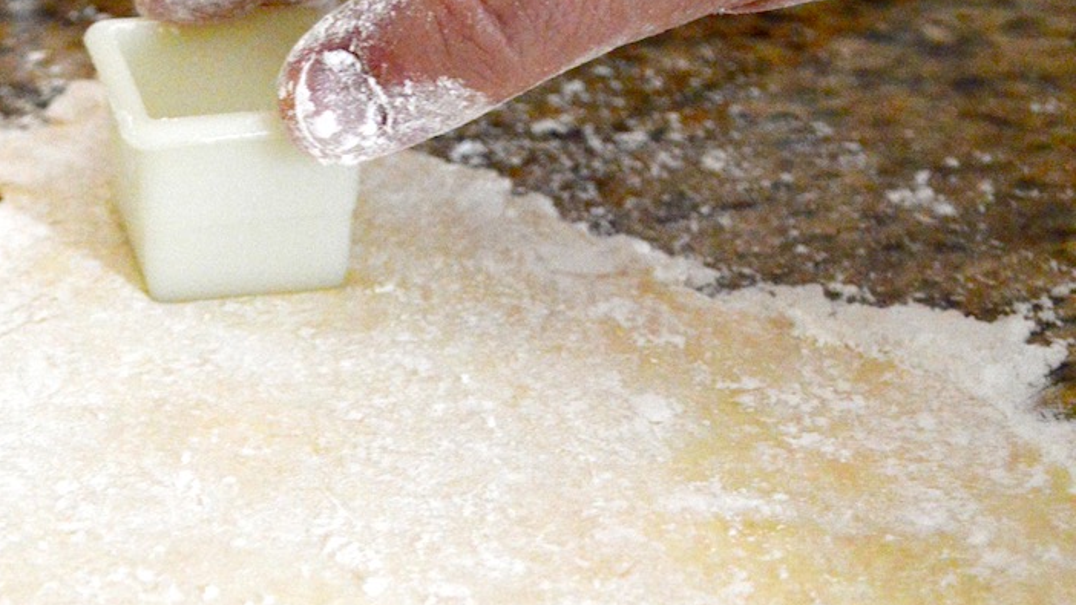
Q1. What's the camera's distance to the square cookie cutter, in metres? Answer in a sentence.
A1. Seen from the camera, the square cookie cutter lies at a depth of 0.304 m.

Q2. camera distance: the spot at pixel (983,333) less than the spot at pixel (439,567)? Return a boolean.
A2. False

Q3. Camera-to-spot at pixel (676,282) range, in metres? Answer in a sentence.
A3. The depth at the spot at pixel (676,282) is 0.325 m.

